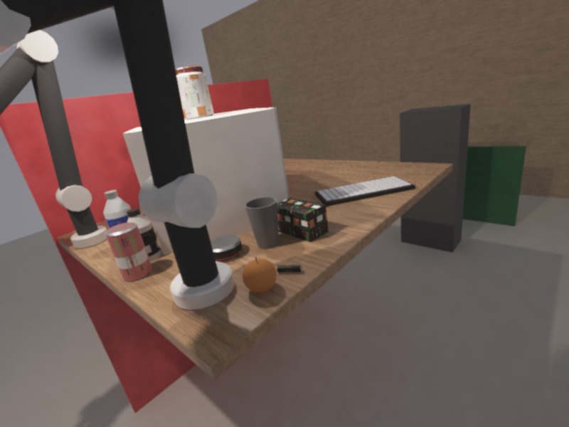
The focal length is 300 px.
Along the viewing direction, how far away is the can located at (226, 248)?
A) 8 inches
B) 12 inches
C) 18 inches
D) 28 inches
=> D
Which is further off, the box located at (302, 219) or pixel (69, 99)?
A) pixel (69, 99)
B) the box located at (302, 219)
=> A
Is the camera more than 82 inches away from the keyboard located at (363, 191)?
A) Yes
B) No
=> B
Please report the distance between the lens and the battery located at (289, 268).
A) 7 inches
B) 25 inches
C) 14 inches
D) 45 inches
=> B
